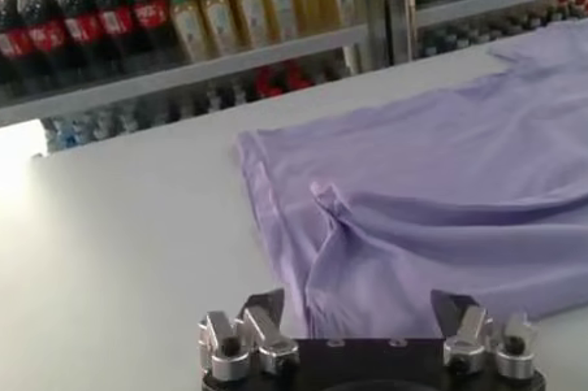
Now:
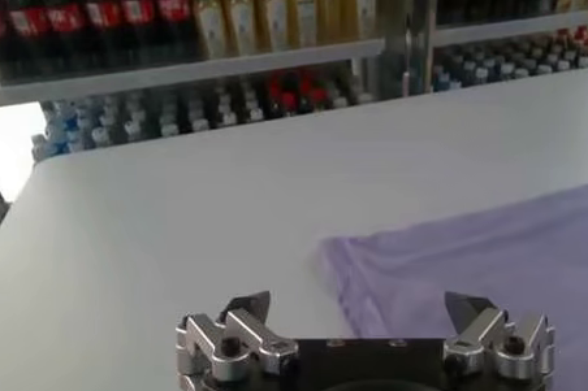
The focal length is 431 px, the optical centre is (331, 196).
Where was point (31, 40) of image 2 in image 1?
[17, 61]
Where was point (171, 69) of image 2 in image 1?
[154, 76]
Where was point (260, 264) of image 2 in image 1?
[182, 247]
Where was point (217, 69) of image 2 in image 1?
[202, 71]
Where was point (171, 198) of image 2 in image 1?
[111, 191]
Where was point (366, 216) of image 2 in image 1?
[300, 191]
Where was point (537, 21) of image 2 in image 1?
out of view
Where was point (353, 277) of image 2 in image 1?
[273, 252]
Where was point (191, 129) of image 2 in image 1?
hidden
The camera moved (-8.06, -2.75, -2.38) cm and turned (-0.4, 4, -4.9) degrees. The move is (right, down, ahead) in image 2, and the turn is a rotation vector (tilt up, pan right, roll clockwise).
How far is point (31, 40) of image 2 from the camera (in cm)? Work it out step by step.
Same point in image 1: (17, 61)
Lens distortion: small
Corrected for the turn = (17, 61) rotated by (0.4, -4, 4.9) degrees = (-19, 21)
Shift in x = -19 - 31 = -50 px
Pixels from centre = -19 - 331 = -350 px
Depth = (focal length * move right - pixels from centre * move ahead) / shift = (431 * (-8.06) - (-350) * (-2.38)) / (-50) = (-3473.86 - 833) / (-50) = -4306.86 / (-50) = 86.1 cm
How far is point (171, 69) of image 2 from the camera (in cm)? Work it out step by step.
Same point in image 1: (154, 76)
Lens distortion: small
Corrected for the turn = (154, 76) rotated by (0.4, -4, 4.9) degrees = (129, 52)
Shift in x = 129 - 171 = -42 px
Pixels from centre = 129 - 331 = -202 px
Depth = (focal length * move right - pixels from centre * move ahead) / shift = (431 * (-8.06) - (-202) * (-2.38)) / (-42) = (-3473.86 - 480.76) / (-42) = -3954.62 / (-42) = 94.2 cm
